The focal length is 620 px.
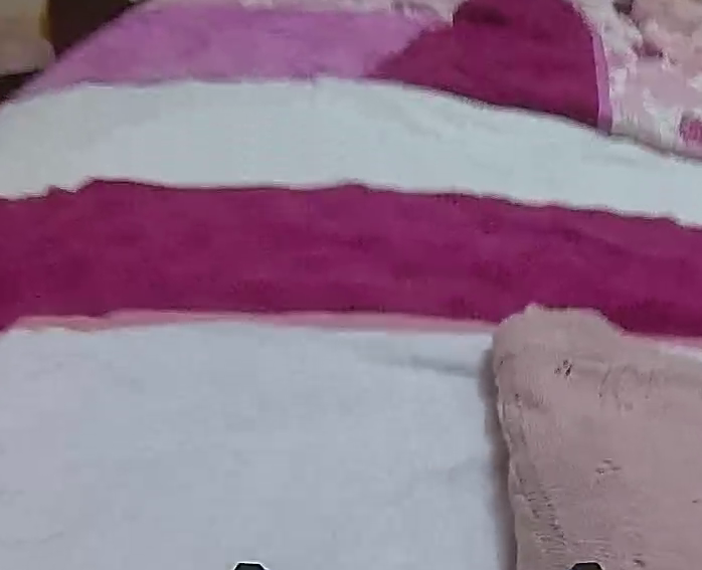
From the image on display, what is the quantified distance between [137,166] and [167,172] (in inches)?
1.43

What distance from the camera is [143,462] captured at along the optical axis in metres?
0.28

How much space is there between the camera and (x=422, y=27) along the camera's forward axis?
0.95 metres

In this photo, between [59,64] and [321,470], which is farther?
[59,64]

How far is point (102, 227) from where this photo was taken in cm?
44.6

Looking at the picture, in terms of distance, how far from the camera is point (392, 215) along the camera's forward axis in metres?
0.47

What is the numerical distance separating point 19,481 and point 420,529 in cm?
19.9

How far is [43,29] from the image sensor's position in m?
1.81

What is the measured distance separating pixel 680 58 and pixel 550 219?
0.62 m

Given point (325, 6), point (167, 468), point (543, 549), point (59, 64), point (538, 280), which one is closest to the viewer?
point (543, 549)

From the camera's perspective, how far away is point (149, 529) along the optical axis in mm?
250

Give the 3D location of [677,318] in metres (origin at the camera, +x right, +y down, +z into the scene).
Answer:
(0.216, 0.015, 0.373)

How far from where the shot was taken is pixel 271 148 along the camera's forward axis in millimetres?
566

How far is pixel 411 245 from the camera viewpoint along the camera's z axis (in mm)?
433

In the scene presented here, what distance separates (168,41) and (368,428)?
0.79 metres

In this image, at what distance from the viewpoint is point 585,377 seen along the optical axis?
0.966 ft

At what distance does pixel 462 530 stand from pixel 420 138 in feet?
1.37

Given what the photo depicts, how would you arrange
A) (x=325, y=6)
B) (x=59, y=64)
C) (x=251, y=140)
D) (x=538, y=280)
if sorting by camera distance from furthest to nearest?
(x=325, y=6), (x=59, y=64), (x=251, y=140), (x=538, y=280)

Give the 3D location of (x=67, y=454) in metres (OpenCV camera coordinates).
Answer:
(-0.144, 0.078, 0.280)

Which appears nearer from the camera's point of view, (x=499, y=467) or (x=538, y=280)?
(x=499, y=467)

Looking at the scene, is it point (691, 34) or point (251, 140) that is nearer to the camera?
point (251, 140)

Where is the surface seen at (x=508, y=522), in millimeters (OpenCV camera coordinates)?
(71, 106, 258)

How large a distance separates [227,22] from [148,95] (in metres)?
0.35
